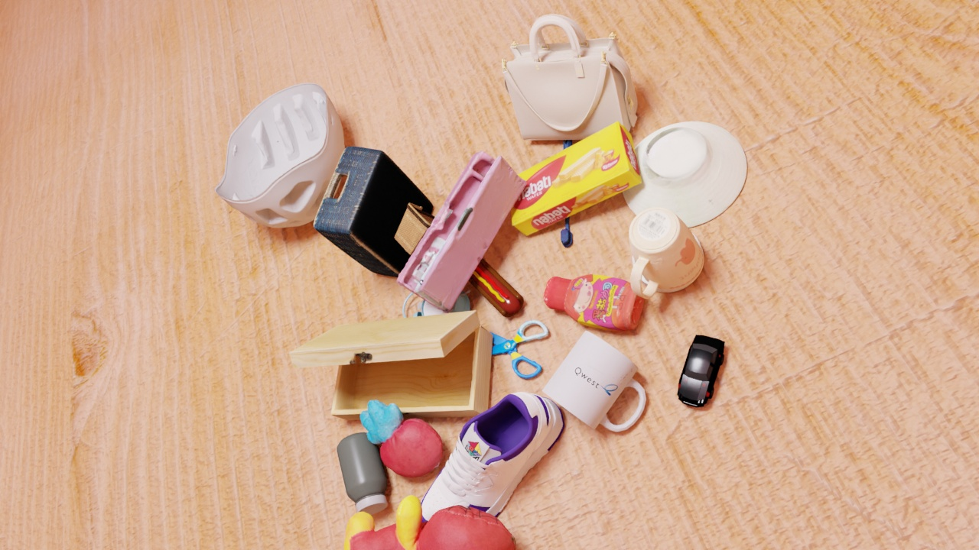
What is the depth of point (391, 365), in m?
0.948
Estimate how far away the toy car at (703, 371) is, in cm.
87.5
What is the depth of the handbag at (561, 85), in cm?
104.1
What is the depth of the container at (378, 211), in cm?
110.5
